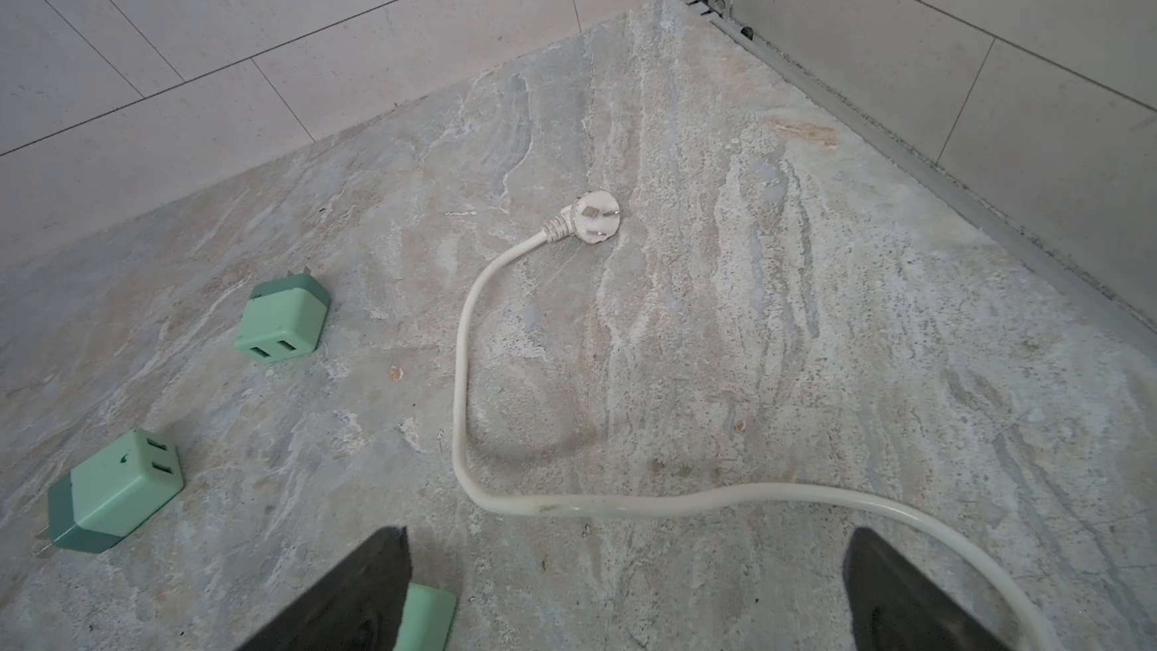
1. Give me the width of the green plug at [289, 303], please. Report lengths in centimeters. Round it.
approx. 5 cm
